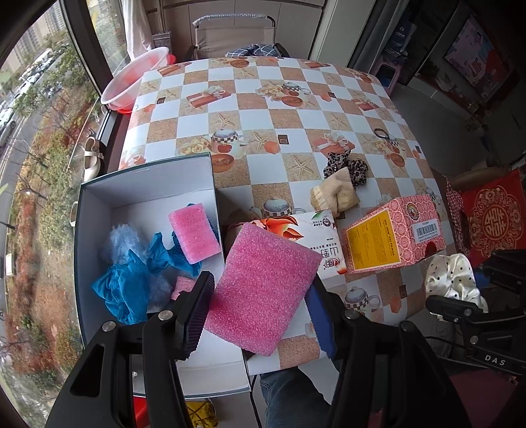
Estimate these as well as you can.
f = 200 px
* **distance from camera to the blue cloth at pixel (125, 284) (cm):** 19.0
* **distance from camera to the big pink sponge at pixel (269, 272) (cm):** 10.1
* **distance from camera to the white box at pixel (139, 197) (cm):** 28.7
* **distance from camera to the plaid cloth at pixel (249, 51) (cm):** 65.9
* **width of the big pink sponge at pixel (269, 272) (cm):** 4.4
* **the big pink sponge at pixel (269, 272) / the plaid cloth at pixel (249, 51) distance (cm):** 97.9
